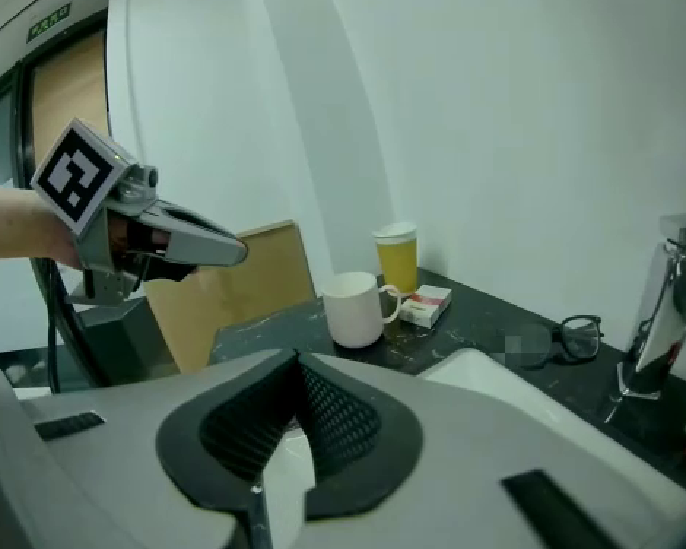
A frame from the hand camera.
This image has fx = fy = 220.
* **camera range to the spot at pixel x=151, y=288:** 621 millimeters
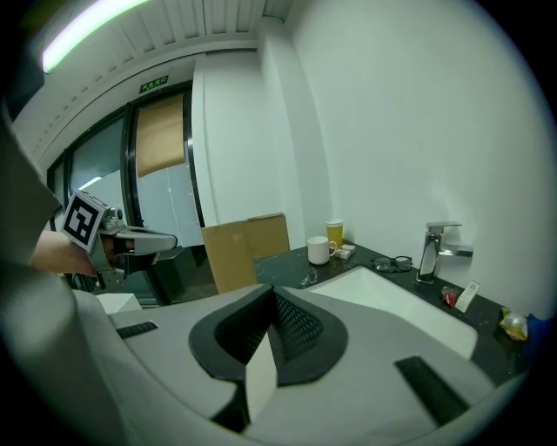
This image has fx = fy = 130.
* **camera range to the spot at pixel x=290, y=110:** 605 millimeters
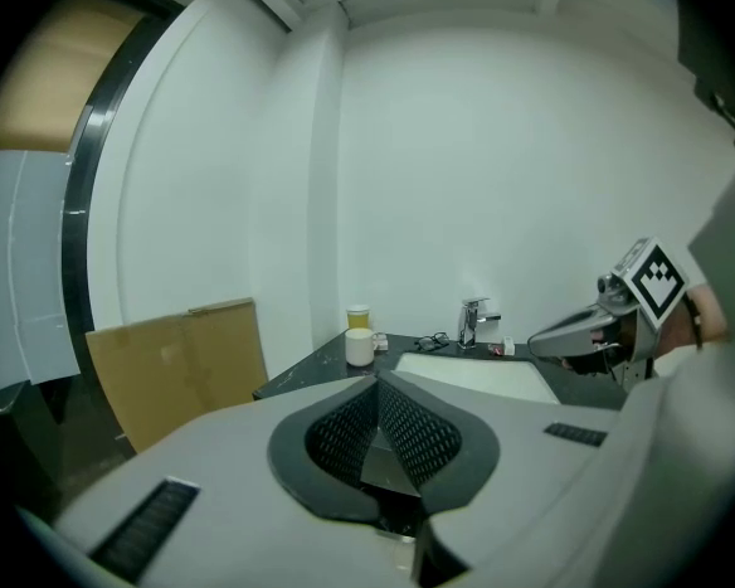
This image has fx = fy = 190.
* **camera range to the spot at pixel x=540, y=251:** 528 millimeters
